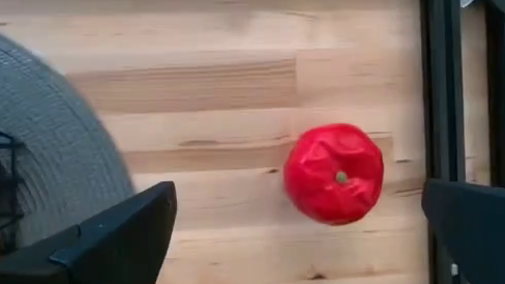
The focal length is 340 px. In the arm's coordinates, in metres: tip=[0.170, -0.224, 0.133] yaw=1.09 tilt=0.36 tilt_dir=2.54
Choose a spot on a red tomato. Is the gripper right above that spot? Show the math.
Red tomato: pixel (333, 166)
Going straight down, the gripper lands at: (275, 159)
Offset right in the picture ≈ 0.034 m
Offset up in the picture ≈ 0.000 m
Picture right, in the arm's axes = (cos(yaw), sin(yaw)) = (cos(1.09), sin(1.09)) = (0.462, 0.887)
Picture up, in the arm's axes = (-sin(yaw), cos(yaw)) = (-0.887, 0.462)
Move = offset right × picture right + offset up × picture up = 0.034 × (0.462, 0.887) + 0.000 × (-0.887, 0.462) = (0.016, 0.030) m
New position = tip + move = (0.170, -0.224) + (0.016, 0.030) = (0.186, -0.194) m
Length of the move = √(0.016² + 0.030²) = 0.034 m
Lined up (within 0.02 m)? 0.034 ≥ 0.02, so no
